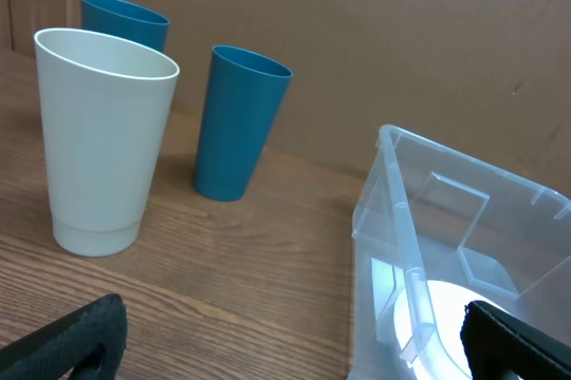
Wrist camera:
the blue cup at (247, 84) grip opening: 7.3 cm
spatial distance the container at (468, 235) to the blue cup at (247, 84): 39.3 cm
the blue cup at (247, 84) actual length: 18.0 cm
nearer of the container at (468, 235) and the blue cup at (247, 84): the blue cup
